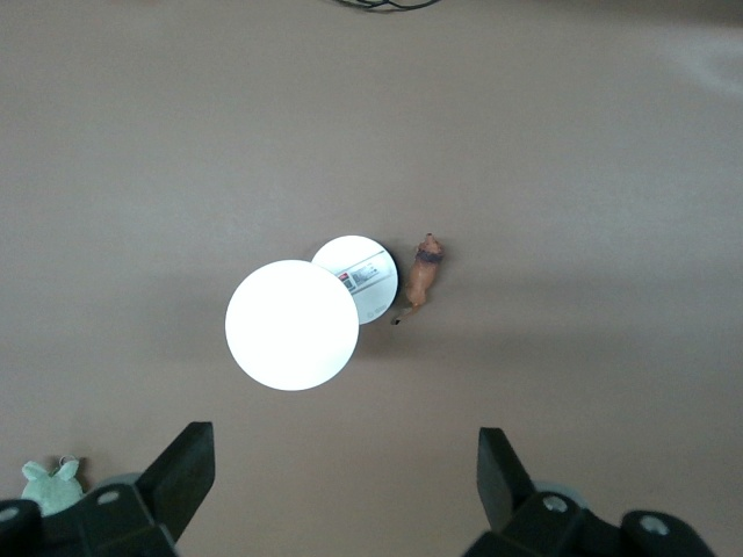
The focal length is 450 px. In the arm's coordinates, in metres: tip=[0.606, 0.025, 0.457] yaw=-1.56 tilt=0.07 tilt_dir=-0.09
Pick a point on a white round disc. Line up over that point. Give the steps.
White round disc: pixel (293, 319)
Spot straight below the gripper: (365, 325)
Offset right in the picture ~ -0.061 m
Offset up in the picture ~ 0.028 m
Picture right, in the arm's axes = (cos(yaw), sin(yaw)) = (cos(-1.56), sin(-1.56)) = (0.011, -1.000)
Picture up, in the arm's axes = (-sin(yaw), cos(yaw)) = (1.000, 0.011)
Move = offset right * picture right + offset up * picture up = -0.061 * (0.011, -1.000) + 0.028 * (1.000, 0.011) = (0.027, 0.061) m
Goal = tip + move = (0.606, 0.025) + (0.027, 0.061) = (0.633, 0.086) m
Length of the move = sqrt(0.027**2 + 0.061**2) = 0.067 m
Lined up to begin with (within 0.02 m)? 0.067 >= 0.02, so no
